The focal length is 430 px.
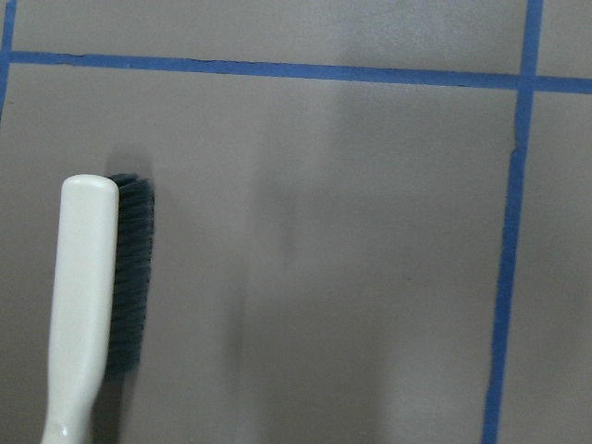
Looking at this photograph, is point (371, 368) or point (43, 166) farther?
point (43, 166)

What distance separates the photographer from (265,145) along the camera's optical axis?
1.021 ft

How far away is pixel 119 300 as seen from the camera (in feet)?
1.06

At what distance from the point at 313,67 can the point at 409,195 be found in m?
0.11

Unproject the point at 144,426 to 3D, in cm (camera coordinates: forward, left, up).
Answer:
(32.4, 11.6, -15.7)

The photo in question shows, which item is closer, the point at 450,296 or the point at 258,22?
the point at 450,296

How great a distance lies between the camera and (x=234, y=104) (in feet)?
1.03

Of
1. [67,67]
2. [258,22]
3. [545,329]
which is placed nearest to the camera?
[545,329]

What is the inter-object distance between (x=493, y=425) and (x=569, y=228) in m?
0.14

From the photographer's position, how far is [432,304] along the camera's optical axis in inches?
11.40

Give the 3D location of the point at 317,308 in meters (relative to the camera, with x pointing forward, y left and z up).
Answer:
(0.303, -0.015, -0.062)

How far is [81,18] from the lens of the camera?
0.34m

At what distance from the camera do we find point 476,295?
28.5cm

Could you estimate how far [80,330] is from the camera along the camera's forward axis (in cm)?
28.4

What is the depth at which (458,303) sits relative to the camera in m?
0.29

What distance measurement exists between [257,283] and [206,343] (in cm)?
6.0

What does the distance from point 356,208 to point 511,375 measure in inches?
5.88

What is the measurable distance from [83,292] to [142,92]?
15.5 cm

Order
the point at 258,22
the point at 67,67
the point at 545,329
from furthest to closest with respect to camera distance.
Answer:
1. the point at 67,67
2. the point at 258,22
3. the point at 545,329

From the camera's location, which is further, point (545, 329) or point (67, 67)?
point (67, 67)

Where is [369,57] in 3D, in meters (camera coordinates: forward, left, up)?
(0.299, -0.051, 0.114)

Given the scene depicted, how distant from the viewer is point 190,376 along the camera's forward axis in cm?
31.9

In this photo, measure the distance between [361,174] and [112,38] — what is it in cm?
22.2
